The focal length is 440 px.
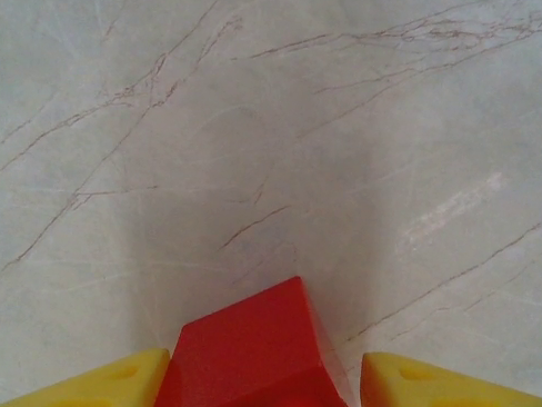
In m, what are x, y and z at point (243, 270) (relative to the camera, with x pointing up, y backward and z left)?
(-0.016, -0.104, 0.006)

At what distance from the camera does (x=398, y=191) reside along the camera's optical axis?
0.331 feet

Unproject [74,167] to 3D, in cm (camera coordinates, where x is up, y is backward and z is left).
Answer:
(0.8, -9.7, 4.4)

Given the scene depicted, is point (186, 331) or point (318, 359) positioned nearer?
point (318, 359)

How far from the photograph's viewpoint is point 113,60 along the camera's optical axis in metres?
0.093

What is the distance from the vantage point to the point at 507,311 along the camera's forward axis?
108mm

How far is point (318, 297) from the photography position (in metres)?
0.106

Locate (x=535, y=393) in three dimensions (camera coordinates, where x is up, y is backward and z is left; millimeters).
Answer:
(-50, -113, -69)

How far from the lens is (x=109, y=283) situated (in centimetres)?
10.3

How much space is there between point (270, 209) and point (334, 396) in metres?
0.043

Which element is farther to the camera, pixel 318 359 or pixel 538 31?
pixel 538 31

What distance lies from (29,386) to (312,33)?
0.109 meters

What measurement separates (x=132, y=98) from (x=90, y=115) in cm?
1.0

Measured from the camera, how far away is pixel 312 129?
0.320 ft

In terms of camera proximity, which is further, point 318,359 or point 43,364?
point 43,364

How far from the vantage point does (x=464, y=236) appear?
10.4cm

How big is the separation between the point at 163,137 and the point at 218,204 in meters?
0.019

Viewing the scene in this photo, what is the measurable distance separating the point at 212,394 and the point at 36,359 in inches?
2.26

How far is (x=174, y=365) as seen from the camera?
9.0cm

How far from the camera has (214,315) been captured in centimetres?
10.3

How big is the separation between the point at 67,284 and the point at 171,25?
0.064m
